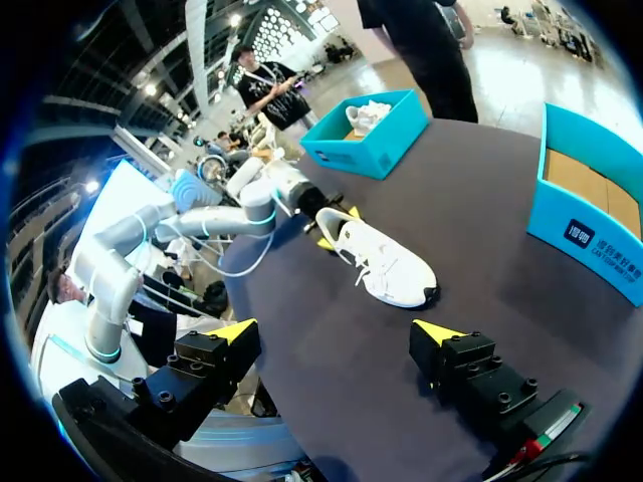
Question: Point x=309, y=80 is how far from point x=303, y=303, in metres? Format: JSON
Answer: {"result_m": 7.93}

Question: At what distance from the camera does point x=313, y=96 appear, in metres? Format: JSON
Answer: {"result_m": 4.70}

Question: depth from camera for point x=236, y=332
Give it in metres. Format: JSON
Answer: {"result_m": 0.09}

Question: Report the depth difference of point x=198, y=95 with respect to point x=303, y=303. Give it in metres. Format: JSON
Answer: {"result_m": 3.49}

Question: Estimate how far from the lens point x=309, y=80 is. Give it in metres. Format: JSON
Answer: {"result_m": 5.68}

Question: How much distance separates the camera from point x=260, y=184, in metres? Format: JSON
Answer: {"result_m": 0.60}

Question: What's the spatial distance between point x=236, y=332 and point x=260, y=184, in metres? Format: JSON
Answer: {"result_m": 0.58}

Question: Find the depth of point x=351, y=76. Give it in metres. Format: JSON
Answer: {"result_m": 4.16}

